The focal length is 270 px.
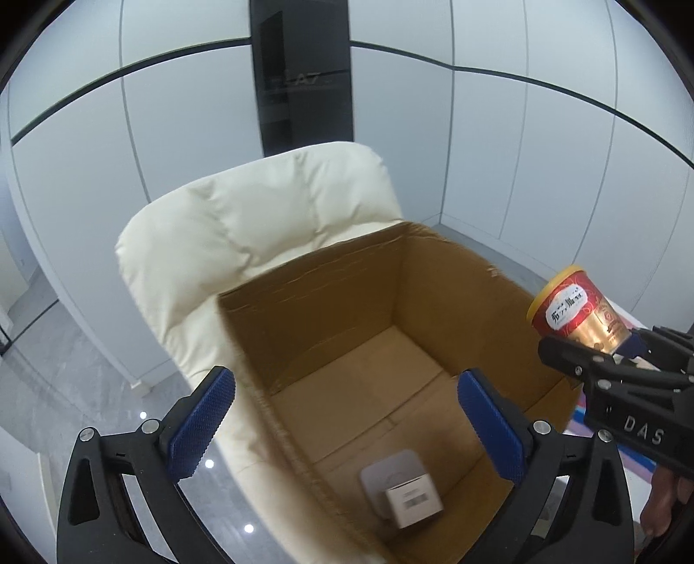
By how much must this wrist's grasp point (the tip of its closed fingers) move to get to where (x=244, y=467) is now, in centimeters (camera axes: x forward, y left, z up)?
(8.1, 10.0, -13.9)

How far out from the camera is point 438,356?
416 mm

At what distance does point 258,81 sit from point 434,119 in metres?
0.93

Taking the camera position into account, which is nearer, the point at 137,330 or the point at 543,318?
the point at 543,318

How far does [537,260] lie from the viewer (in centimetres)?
119.4

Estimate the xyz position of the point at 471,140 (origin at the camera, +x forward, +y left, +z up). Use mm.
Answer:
(1174, -694, 838)

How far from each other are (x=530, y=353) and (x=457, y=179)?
1416 mm

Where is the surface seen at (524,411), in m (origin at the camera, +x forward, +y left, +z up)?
(0.288, -0.254, -0.169)

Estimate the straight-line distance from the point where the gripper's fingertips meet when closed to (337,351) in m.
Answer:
0.30

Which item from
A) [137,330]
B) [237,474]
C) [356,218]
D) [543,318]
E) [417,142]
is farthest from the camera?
[417,142]

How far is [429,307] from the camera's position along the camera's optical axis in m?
0.39

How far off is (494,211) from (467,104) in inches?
24.83

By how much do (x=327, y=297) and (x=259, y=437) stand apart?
7.68 inches

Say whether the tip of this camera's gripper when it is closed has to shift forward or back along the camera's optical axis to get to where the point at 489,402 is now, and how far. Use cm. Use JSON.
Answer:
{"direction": "back", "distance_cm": 5.2}

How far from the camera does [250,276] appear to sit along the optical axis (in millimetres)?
408

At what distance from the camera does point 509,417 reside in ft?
0.22

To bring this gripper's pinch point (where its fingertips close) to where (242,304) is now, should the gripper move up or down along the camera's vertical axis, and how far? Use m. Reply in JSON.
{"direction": "up", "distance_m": 0.023}

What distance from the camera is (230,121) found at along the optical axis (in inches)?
23.09

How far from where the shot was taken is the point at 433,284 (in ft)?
1.19

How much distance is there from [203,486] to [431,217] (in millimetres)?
1732

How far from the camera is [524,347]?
266mm

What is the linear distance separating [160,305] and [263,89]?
0.68 meters

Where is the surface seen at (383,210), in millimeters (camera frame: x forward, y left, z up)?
(485, -72, 157)

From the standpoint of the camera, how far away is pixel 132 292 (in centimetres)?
27.3

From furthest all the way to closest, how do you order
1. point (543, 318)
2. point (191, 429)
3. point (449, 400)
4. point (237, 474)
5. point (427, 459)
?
point (449, 400) > point (427, 459) > point (237, 474) > point (543, 318) > point (191, 429)

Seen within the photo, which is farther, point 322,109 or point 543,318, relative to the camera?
point 322,109

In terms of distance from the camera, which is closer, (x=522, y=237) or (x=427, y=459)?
(x=427, y=459)
